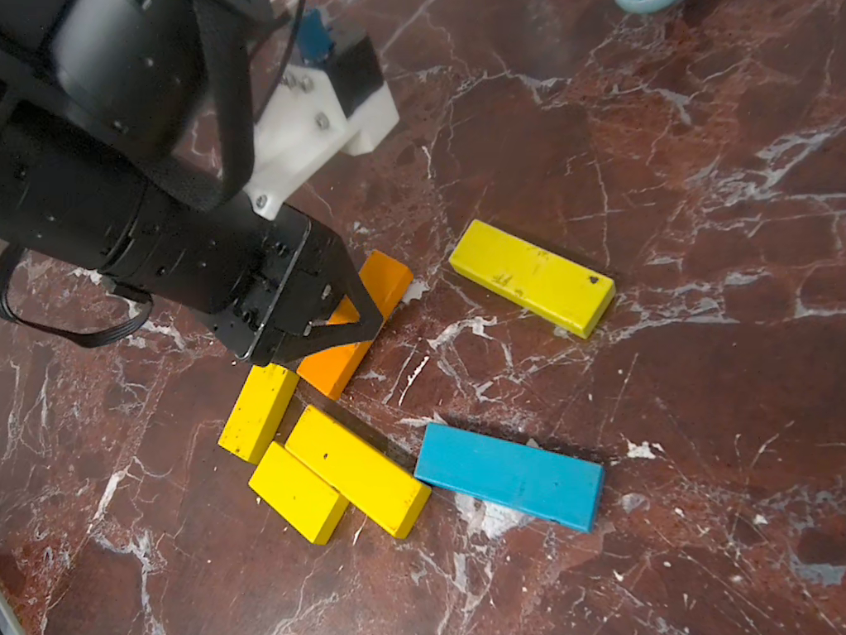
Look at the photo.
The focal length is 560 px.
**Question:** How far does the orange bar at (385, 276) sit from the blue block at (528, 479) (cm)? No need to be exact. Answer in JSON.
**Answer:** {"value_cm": 14}

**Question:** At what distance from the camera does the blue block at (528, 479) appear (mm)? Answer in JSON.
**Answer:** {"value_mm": 271}

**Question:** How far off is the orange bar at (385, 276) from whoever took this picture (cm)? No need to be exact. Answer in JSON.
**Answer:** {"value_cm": 35}

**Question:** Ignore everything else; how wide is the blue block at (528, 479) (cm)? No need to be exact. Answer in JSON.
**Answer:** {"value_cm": 3}

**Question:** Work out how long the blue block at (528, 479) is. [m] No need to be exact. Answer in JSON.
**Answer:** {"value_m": 0.09}

